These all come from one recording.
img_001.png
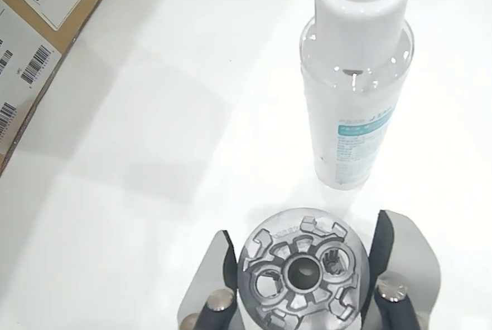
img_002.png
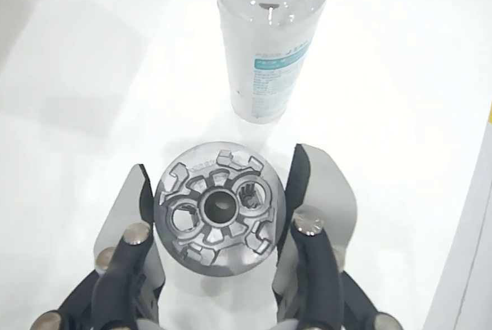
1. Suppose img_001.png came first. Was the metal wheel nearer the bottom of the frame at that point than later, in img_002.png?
yes
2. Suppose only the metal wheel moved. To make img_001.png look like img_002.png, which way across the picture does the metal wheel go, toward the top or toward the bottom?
toward the top
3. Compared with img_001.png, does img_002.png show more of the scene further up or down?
down
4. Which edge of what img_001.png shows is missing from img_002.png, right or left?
left
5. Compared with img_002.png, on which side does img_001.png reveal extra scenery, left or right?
left
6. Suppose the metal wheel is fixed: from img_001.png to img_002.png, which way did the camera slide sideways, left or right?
right
